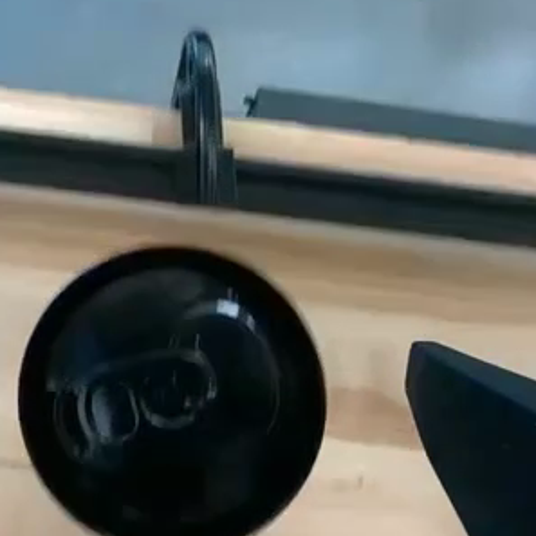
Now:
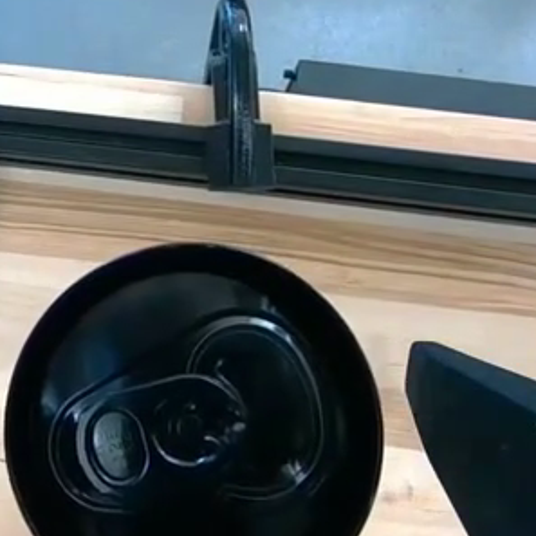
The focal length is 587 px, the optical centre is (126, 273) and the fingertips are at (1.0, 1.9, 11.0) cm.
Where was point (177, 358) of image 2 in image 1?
[161, 340]
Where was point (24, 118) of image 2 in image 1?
[6, 139]
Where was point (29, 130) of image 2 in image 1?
[11, 151]
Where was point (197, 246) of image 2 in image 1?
[172, 249]
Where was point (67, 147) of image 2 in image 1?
[46, 166]
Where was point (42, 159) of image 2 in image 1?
[23, 178]
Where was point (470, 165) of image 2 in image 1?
[414, 188]
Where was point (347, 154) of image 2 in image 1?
[304, 177]
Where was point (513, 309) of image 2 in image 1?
[445, 316]
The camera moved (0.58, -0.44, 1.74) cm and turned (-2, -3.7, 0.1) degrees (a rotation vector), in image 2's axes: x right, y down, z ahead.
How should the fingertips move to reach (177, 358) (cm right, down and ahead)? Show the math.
Same point in image 1: (161, 340)
Lens distortion: small
Without the rotation = (161, 340) rotated by (2, 3.7, -0.1) degrees = (199, 320)
Parallax in y = 320 - 358 = -38 px
Pixels from centre = 320 - 273 = 47 px
Depth = (focal length × move down - pixels from centre × move ahead) / parallax = (587 × (-0.44) - 47 × 1.74) / (-38) = (-258.28 - 81.78) / (-38) = -340.06 / (-38) = 8.9 cm
Right of the camera = (x - centre x) × depth / focal length = (177 - 126) × 8.9 / 587 = 0.8 cm
Down from the camera = (y - centre y) × depth / focal length = (358 - 273) × 8.9 / 587 = 1.3 cm
Offset = (right, down, depth) - fingertips = (0.8, 1.3, 8.9) - (1.0, 1.9, 11.0) = (-0.2, -0.6, -2.1) cm
Between the fingers? maybe
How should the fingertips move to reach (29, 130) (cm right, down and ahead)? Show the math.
Same point in image 1: (11, 151)
Lens distortion: small
Without the rotation = (11, 151) rotated by (2, 3.7, -0.1) degrees = (49, 131)
Parallax in x = 49 - 29 = 20 px
Pixels from centre = 49 - 126 = -77 px
Depth = (focal length × move right - pixels from centre × move ahead) / parallax = (587 × 0.58 - (-77) × 1.74) / 20 = (340.46 - (-133.98)) / 20 = 474.44 / 20 = 23.7 cm
Right of the camera = (x - centre x) × depth / focal length = (29 - 126) × 23.7 / 587 = -3.9 cm
Down from the camera = (y - centre y) × depth / focal length = (130 - 273) × 23.7 / 587 = -5.8 cm
Offset = (right, down, depth) - fingertips = (-3.9, -5.8, 23.7) - (1.0, 1.9, 11.0) = (-4.9, -7.7, 12.7) cm
Between the fingers? no
